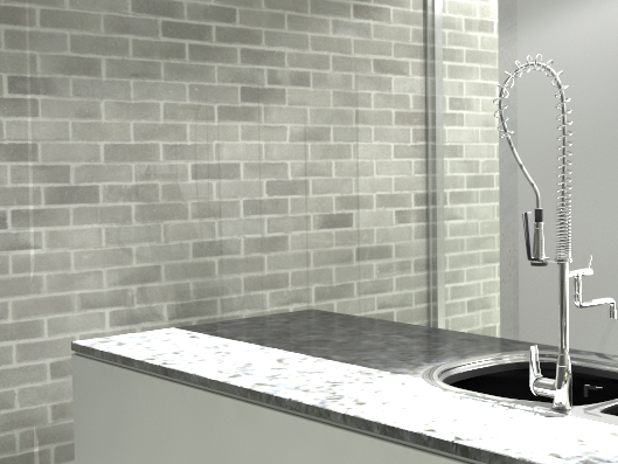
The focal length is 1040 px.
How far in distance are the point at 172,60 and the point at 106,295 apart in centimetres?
105

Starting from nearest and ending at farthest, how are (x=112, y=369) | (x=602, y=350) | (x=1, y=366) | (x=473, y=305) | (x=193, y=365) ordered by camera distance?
(x=193, y=365) < (x=112, y=369) < (x=602, y=350) < (x=1, y=366) < (x=473, y=305)

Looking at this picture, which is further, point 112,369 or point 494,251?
point 494,251

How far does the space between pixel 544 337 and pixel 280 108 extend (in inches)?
66.5

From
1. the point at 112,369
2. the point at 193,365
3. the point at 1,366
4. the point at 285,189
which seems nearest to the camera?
the point at 193,365

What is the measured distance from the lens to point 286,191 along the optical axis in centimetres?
498

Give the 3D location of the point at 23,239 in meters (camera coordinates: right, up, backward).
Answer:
(-1.11, -0.03, -4.22)

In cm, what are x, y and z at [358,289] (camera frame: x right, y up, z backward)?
(25, -29, -529)

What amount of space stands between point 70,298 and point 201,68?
1.16 meters

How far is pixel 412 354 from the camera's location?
2.78 meters

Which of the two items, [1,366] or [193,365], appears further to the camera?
[1,366]

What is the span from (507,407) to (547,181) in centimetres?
208

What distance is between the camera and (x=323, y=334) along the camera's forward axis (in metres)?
3.14

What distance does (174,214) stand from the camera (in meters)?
4.62

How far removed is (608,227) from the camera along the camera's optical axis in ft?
12.7

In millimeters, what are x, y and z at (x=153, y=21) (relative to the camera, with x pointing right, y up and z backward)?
(-658, 899, -4517)

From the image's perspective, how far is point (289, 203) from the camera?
4997 millimetres

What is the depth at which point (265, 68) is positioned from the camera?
4.88m

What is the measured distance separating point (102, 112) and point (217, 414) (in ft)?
7.09

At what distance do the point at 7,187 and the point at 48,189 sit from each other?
0.53 ft

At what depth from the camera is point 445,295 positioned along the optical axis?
549 centimetres

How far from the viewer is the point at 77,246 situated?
4.35 metres

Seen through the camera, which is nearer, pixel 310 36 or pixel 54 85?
pixel 54 85
